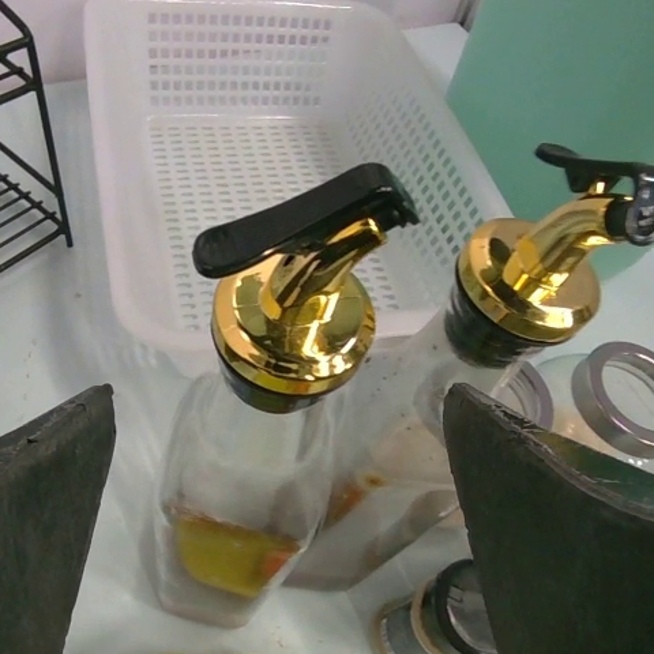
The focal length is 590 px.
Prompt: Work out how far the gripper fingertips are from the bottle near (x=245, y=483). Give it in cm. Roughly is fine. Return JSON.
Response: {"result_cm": 3}

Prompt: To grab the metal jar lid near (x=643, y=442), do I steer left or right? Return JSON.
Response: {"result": "right"}

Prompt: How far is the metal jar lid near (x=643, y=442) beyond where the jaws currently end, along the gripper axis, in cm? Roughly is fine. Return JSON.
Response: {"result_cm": 7}

